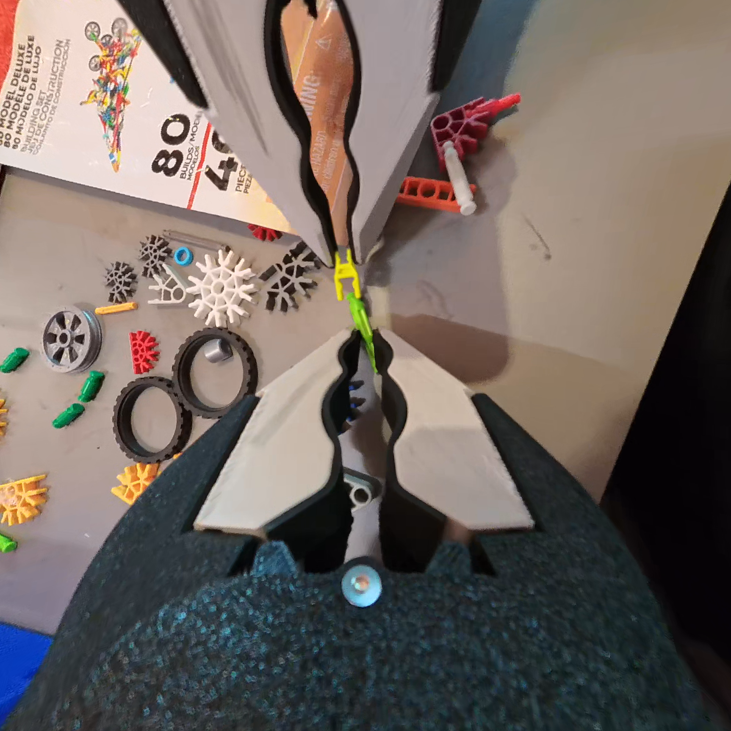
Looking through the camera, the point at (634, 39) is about 133 millimetres away.
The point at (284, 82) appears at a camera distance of 95 millimetres.
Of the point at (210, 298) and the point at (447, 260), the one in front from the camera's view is the point at (447, 260).
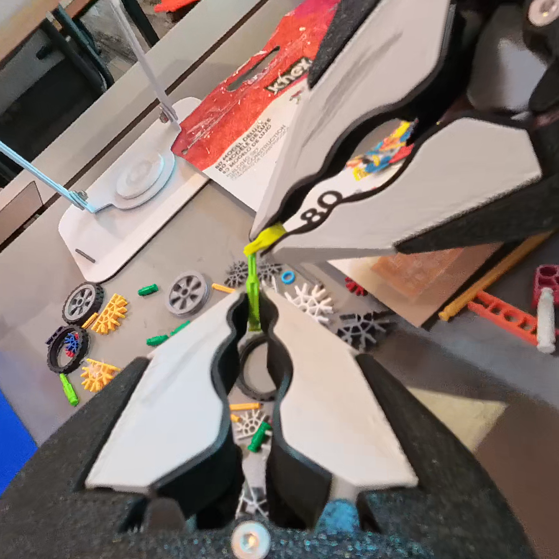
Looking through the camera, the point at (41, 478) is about 56 millimetres away.
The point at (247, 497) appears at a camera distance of 165 millimetres.
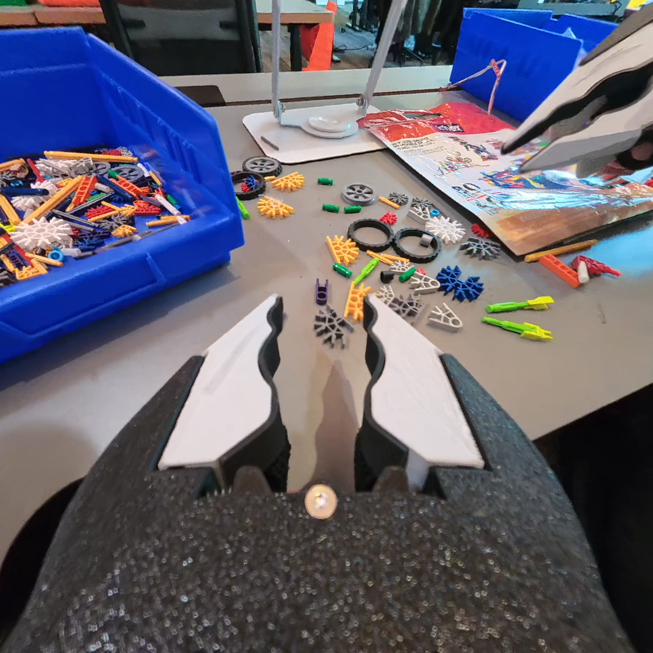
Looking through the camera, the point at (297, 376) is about 177 millimetres away.
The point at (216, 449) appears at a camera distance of 64 millimetres.
